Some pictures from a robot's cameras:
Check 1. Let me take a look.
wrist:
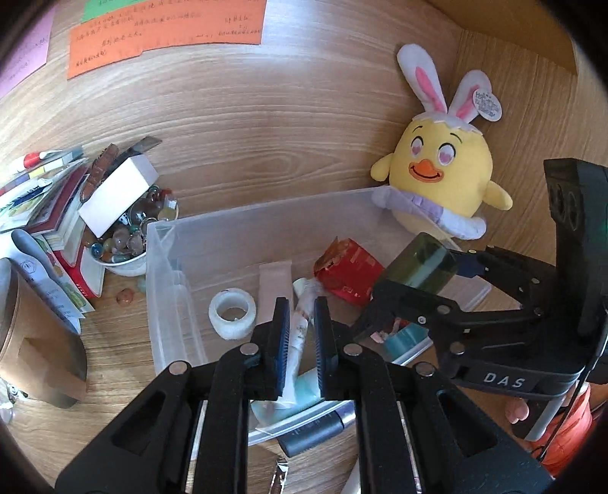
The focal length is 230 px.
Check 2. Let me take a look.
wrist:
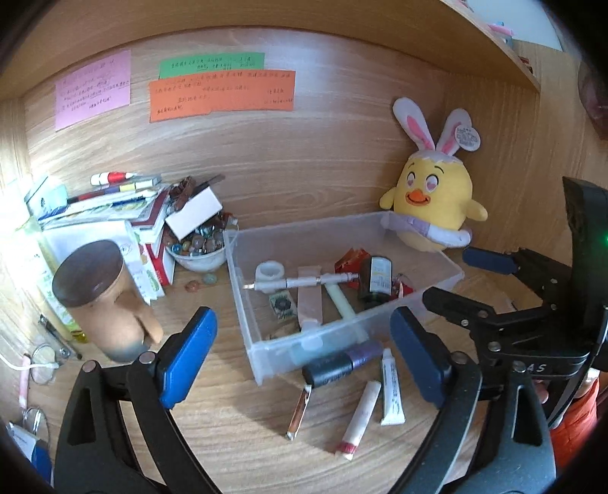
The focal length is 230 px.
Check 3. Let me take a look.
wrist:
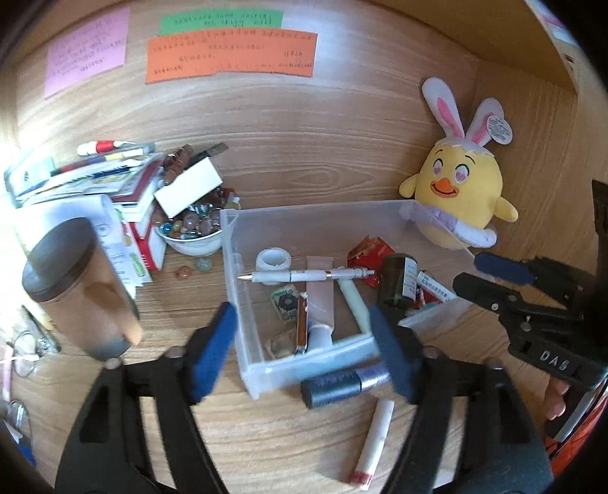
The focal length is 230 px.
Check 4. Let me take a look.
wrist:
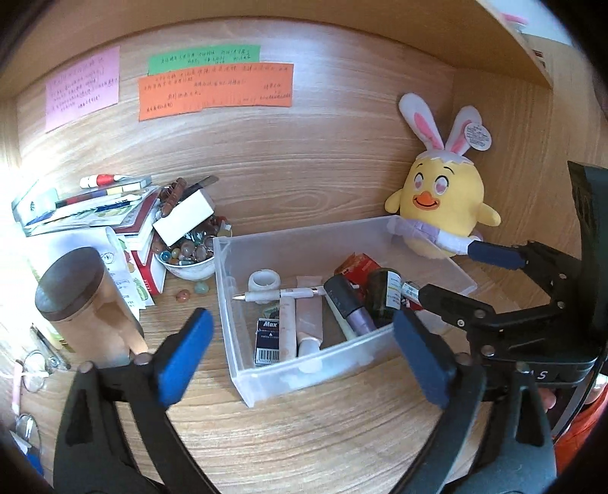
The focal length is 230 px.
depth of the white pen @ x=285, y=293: 247 mm
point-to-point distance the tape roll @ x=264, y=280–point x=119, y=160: 264 mm
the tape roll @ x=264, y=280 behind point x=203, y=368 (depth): 76 mm
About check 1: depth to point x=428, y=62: 204 mm
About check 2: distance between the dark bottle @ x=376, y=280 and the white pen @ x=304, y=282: 85 mm
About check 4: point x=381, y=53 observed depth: 254 mm
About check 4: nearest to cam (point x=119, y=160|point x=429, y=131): Point x=119, y=160
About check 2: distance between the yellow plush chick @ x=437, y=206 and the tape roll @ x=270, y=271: 270 mm
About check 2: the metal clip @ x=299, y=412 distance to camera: 155 mm
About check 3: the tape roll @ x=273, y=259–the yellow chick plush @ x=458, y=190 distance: 268 mm
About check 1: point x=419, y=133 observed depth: 251 mm
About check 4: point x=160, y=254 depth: 244 mm
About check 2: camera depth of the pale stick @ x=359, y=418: 160 mm
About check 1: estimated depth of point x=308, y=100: 236 mm
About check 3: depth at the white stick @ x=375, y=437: 129 mm
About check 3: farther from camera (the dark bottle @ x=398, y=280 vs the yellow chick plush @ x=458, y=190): The yellow chick plush
